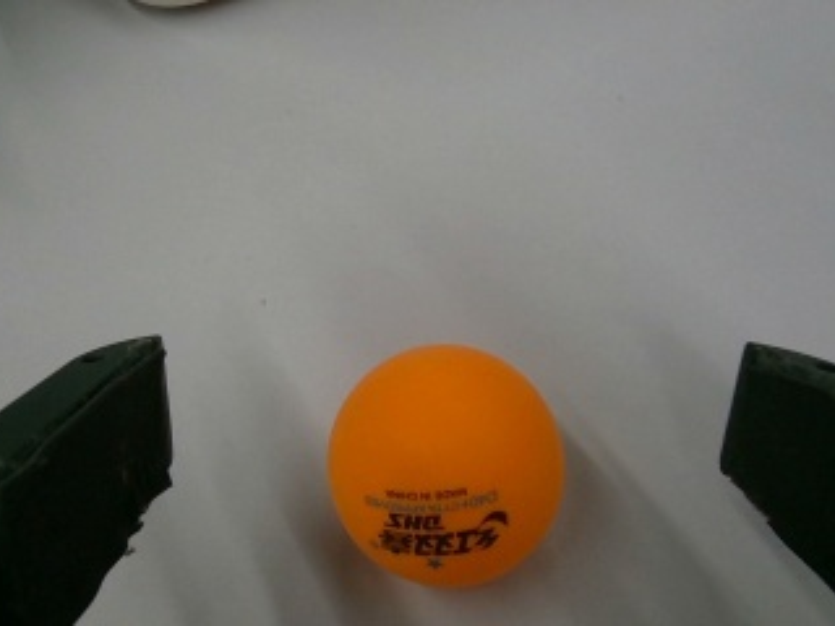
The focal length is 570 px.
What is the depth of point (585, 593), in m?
0.103
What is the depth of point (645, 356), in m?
0.127
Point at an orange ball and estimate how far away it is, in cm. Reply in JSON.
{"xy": [444, 449], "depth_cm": 8.2}
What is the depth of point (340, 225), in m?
0.154
